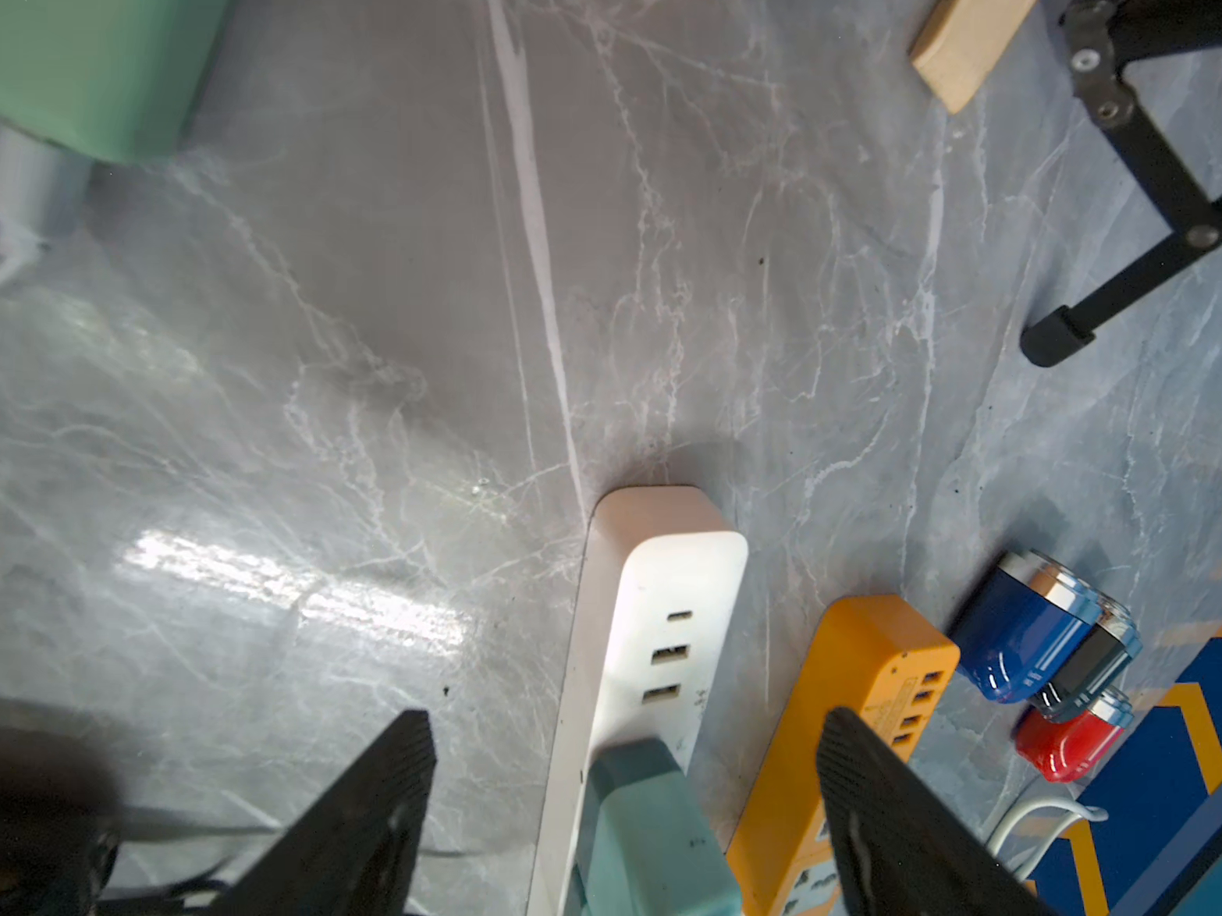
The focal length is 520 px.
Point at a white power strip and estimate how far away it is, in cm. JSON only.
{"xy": [665, 554], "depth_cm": 13.8}
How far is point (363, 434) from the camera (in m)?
0.123
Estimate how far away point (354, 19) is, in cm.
9.6
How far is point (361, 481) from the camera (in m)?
0.126
